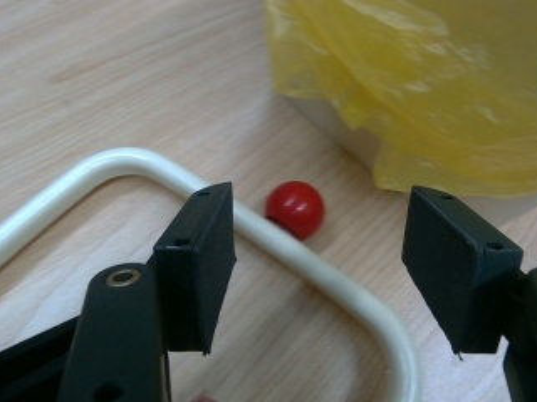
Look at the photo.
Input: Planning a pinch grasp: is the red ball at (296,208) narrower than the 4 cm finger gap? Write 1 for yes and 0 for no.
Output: 1
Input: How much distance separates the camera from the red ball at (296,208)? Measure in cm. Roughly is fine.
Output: Approximately 14 cm.
